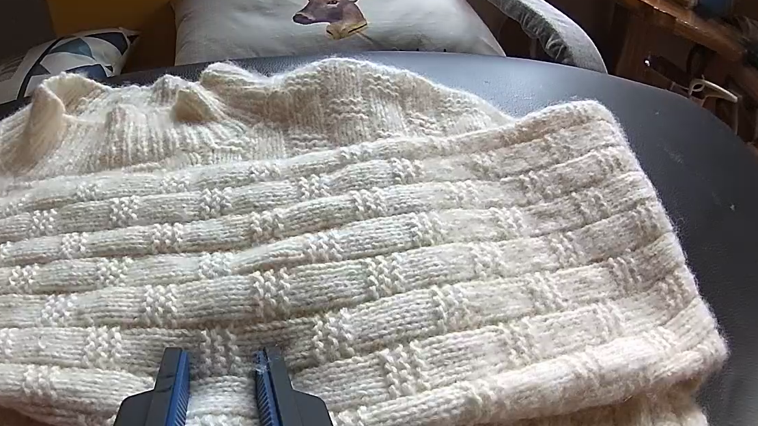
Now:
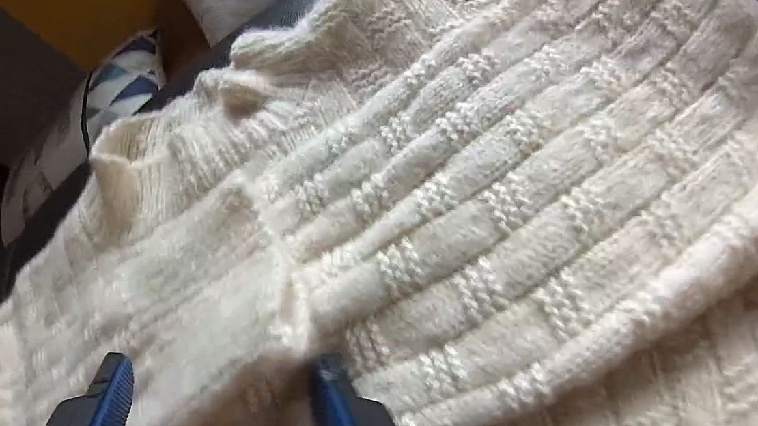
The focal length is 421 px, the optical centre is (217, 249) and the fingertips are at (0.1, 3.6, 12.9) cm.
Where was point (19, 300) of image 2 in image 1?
out of view
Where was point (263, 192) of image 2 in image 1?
[173, 181]
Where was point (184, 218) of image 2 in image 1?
[89, 176]
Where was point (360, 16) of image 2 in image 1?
[328, 94]
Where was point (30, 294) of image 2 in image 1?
out of view
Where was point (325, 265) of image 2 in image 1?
[203, 263]
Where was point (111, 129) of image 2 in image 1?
[65, 78]
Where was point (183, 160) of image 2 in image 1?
[114, 131]
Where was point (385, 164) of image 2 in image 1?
[291, 205]
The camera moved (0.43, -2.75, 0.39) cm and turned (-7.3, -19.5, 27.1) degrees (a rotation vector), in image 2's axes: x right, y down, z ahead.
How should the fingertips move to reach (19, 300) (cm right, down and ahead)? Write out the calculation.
Match in image 1: out of view, so can't triangulate
Depth ≈ 29.3 cm
Right of the camera ≈ -15.1 cm
Down from the camera ≈ 3.9 cm
From the fingertips = (right, down, depth) - fingertips = (-15.1, 3.9, 29.3) - (0.1, 3.6, 12.9) = (-15.2, 0.3, 16.4) cm
Would the fingertips close on that exact spot? no
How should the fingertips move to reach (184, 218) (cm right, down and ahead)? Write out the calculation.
Match in image 1: (89, 176)
Lens distortion: small
Without the rotation = (89, 176) rotated by (7.3, 19.5, -27.1) degrees = (199, 159)
Disparity in y = 159 - 218 = -59 px
Pixels from centre = 159 - 249 = -90 px
Depth = (focal length * move down - pixels from centre * move ahead) / disparity = (421 * (-2.75) - (-90) * 0.39) / (-59) = (-1157.75 - (-35.1)) / (-59) = -1122.65 / (-59) = 19.0 cm
Right of the camera = (x - centre x) * depth / focal length = (184 - 217) * 19.0 / 421 = -1.5 cm
Down from the camera = (y - centre y) * depth / focal length = (218 - 249) * 19.0 / 421 = -1.4 cm
From the fingertips = (right, down, depth) - fingertips = (-1.5, -1.4, 19.0) - (0.1, 3.6, 12.9) = (-1.6, -5.0, 6.1) cm
Would the fingertips close on that exact spot? no
